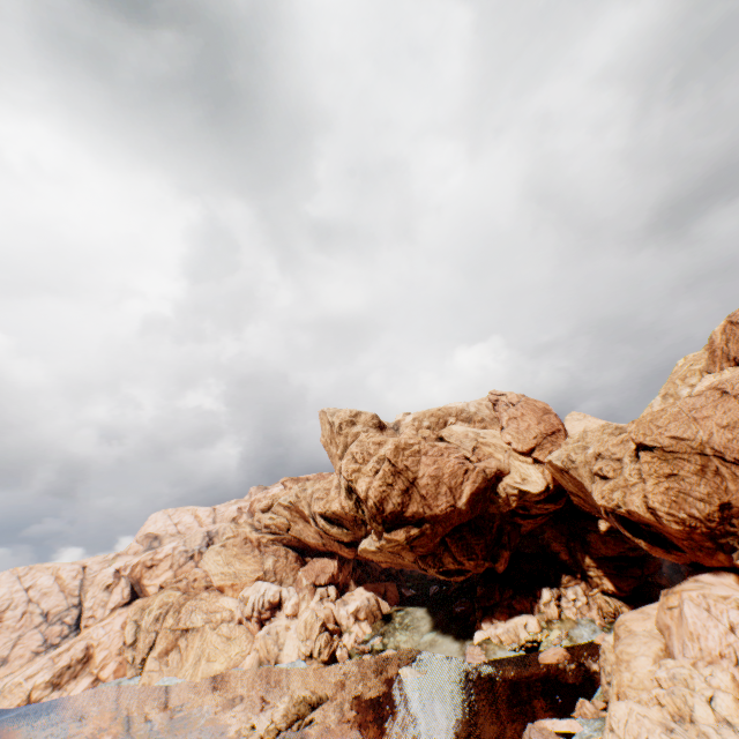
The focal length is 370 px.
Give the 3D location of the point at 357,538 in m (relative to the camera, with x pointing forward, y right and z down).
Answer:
(79.31, -2.60, 36.31)

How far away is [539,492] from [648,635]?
28965mm

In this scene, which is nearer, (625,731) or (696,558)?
(625,731)

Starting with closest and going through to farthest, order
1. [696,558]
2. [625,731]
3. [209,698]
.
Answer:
[625,731] < [696,558] < [209,698]

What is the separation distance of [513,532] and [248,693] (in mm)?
49726

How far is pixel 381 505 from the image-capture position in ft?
180

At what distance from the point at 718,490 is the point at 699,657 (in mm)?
12907

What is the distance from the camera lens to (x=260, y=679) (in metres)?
64.2

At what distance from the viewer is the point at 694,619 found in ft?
93.0

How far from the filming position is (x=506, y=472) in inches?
2381

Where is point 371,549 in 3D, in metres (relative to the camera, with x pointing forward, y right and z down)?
(73.88, 0.35, 35.90)

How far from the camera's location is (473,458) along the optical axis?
5975 cm

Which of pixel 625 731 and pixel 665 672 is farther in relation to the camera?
pixel 665 672

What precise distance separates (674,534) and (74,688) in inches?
4396

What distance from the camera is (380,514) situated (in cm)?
5534

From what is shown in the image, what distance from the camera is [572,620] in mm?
59375

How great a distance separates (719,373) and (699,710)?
34459mm

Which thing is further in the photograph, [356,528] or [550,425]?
[356,528]

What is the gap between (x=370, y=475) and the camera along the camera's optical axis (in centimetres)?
5769

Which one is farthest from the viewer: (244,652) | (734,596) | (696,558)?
(244,652)

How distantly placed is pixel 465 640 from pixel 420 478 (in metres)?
30.1

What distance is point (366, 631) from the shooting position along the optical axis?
72625 mm

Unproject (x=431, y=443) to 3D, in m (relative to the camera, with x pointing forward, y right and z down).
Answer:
(60.06, 10.04, 12.11)
